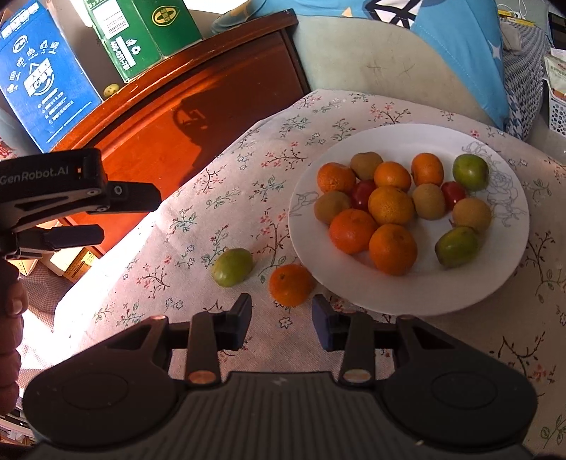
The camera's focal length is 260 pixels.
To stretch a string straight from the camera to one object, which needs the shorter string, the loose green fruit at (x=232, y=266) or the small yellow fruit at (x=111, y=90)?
the loose green fruit
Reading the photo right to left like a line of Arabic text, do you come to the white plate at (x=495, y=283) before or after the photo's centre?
before
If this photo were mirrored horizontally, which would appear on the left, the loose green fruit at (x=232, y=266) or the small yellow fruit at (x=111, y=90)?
the loose green fruit
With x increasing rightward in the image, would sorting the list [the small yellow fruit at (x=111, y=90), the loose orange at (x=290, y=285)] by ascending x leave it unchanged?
yes
